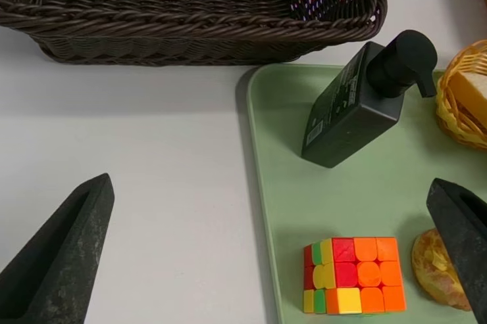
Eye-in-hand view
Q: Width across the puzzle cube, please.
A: 7.3 cm.
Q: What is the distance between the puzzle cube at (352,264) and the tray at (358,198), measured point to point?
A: 9.9 cm.
